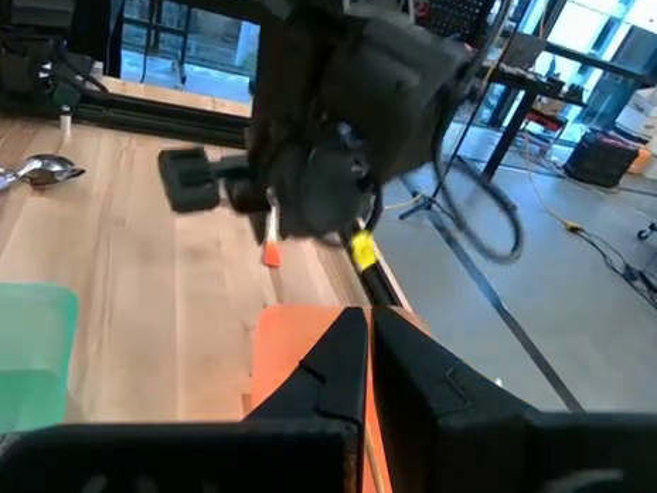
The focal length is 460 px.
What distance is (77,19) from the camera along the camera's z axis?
87.9 centimetres

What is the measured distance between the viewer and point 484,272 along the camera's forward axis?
2.335m

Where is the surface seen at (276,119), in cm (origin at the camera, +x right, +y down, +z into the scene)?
(-3.3, -8.0, 29.2)

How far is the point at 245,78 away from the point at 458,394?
373.0cm

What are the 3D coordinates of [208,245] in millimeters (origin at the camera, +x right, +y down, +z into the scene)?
(-119, -1, 458)

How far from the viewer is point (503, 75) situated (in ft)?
8.185

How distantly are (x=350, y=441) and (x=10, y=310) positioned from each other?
30.2 centimetres

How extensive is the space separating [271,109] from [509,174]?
3704mm

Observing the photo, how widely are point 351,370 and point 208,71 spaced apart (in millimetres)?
3701

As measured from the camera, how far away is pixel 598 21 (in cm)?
433.3

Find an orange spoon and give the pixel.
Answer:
[272,252]

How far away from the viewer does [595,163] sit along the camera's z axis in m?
3.999

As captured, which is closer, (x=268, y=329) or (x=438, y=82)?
(x=438, y=82)

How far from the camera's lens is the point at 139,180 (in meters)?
0.511

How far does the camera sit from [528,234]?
2864 mm

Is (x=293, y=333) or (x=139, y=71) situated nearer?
(x=293, y=333)

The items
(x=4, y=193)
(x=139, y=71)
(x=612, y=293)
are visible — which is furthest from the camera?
(x=139, y=71)

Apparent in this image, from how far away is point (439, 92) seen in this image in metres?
0.246
